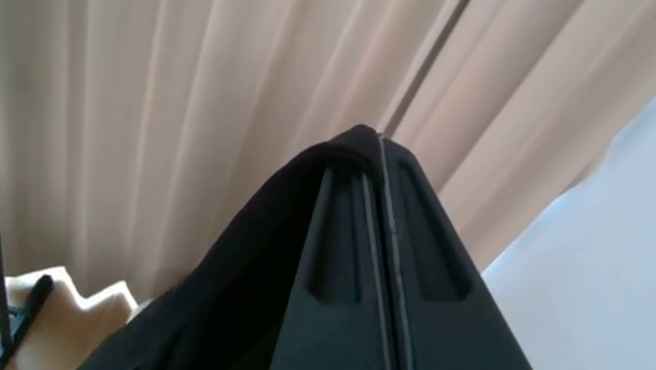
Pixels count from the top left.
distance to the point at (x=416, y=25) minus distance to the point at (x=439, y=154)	-0.228 m
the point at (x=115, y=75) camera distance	0.940 m
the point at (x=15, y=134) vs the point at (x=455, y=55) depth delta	0.155 m
